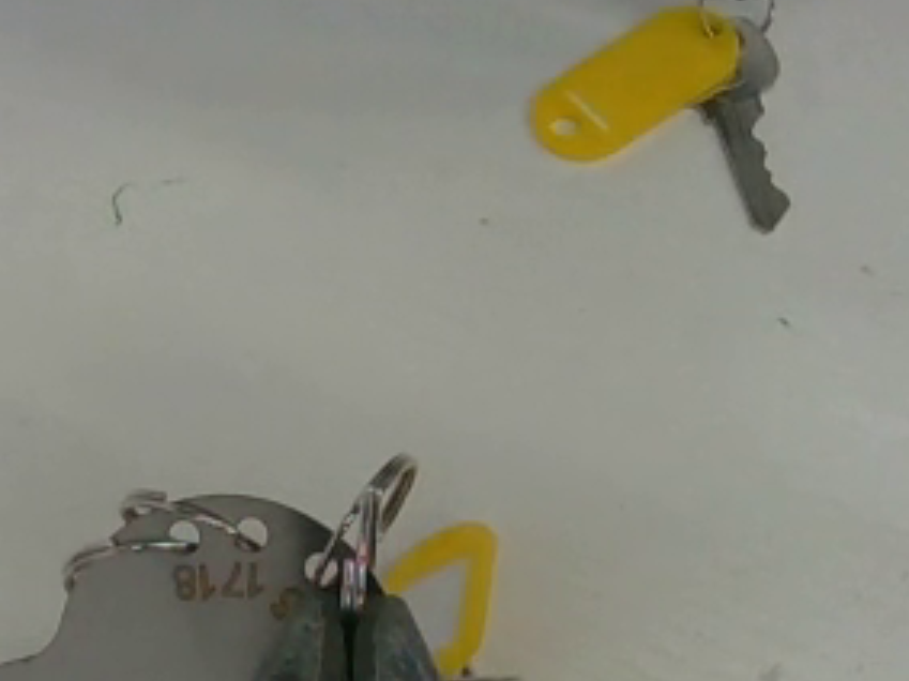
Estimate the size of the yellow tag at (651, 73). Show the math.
Physical span ≈ 4.9 cm
Endpoints: (537, 139), (733, 27)
Span in the image = √((733 - 537)² + (139 - 27)²) = 226 px
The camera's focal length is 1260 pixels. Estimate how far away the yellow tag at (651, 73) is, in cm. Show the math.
Depth = focal length × physical span / span in the image = 1260 × 4.9 / 226 = 27.3 cm
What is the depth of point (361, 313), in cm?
24.4
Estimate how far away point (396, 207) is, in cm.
25.3
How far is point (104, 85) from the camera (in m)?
0.272
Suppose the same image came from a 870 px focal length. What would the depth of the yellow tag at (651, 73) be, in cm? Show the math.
Depth = focal length × physical span / span in the image = 870 × 4.9 / 226 = 18.9 cm
